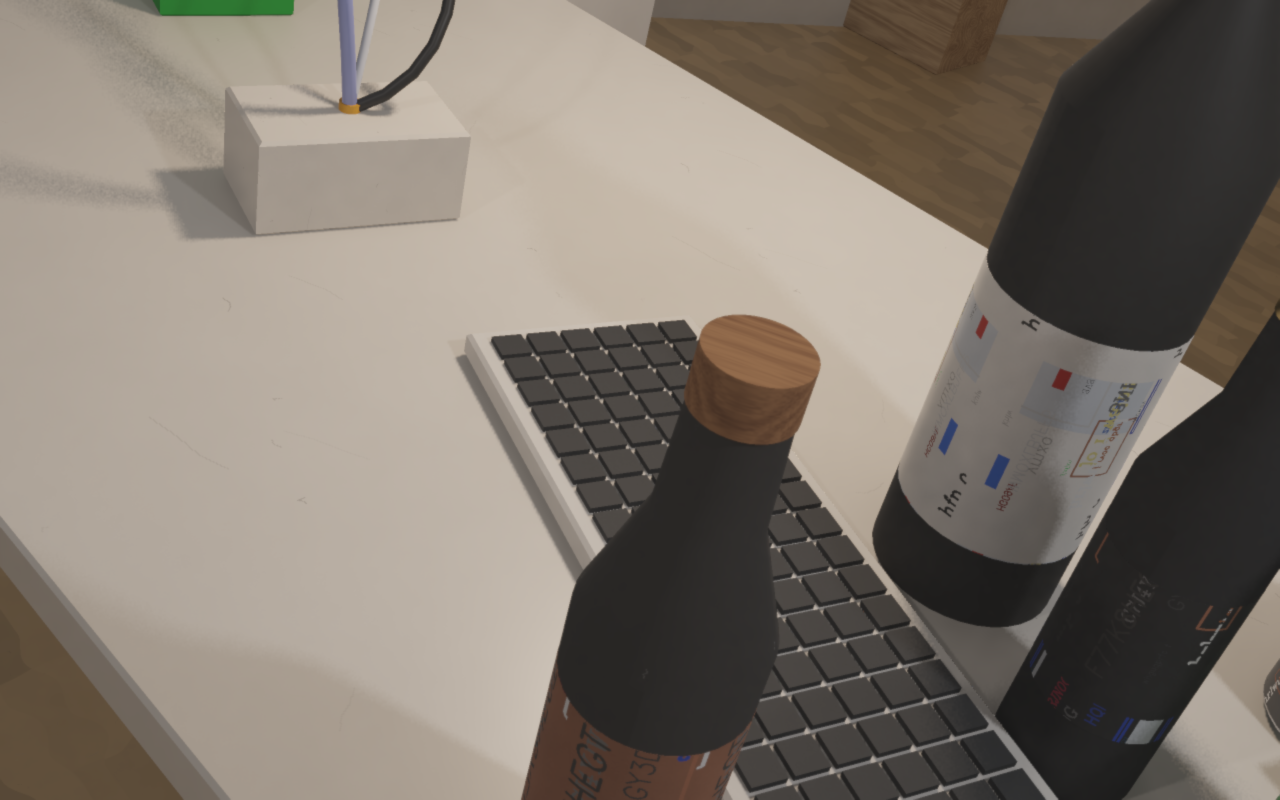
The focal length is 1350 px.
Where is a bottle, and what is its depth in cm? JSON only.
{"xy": [682, 590], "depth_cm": 34.6}
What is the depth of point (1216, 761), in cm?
57.1
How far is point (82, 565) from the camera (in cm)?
52.9
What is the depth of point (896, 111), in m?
3.19
